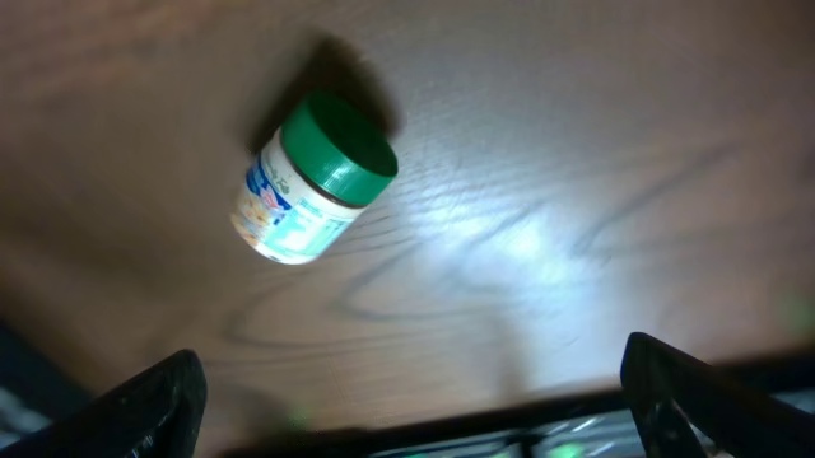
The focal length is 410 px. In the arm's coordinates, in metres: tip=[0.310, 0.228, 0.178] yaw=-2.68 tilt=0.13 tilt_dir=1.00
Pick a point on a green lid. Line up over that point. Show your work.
Green lid: pixel (335, 145)
Spot straight below the gripper: (438, 140)
Gap right in the picture ≈ -0.050 m
Gap up in the picture ≈ 0.014 m
Picture right, in the arm's axes = (cos(yaw), sin(yaw)) = (cos(-2.68), sin(-2.68)) = (-0.895, -0.445)
Picture up, in the arm's axes = (-sin(yaw), cos(yaw)) = (0.445, -0.895)
Move = gap right × picture right + gap up × picture up = -0.050 × (-0.895, -0.445) + 0.014 × (0.445, -0.895) = (0.051, 0.010) m
Goal = tip + move = (0.310, 0.228) + (0.051, 0.010) = (0.361, 0.238) m
Length of the move = √(0.051² + 0.010²) = 0.052 m
Lined up to begin with (within 0.02 m)? 0.052 ≥ 0.02, so no
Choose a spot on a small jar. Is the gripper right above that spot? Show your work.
Small jar: pixel (324, 169)
Spot straight below the gripper: (438, 140)
Gap right in the picture ≈ -0.056 m
Gap up in the picture ≈ 0.001 m
Picture right, in the arm's axes = (cos(yaw), sin(yaw)) = (cos(-2.68), sin(-2.68)) = (-0.895, -0.445)
Picture up, in the arm's axes = (-sin(yaw), cos(yaw)) = (0.445, -0.895)
Move = gap right × picture right + gap up × picture up = -0.056 × (-0.895, -0.445) + 0.001 × (0.445, -0.895) = (0.051, 0.024) m
Goal = tip + move = (0.310, 0.228) + (0.051, 0.024) = (0.361, 0.252) m
Length of the move = √(0.051² + 0.024²) = 0.056 m
Lined up (within 0.02 m)? 0.056 ≥ 0.02, so no
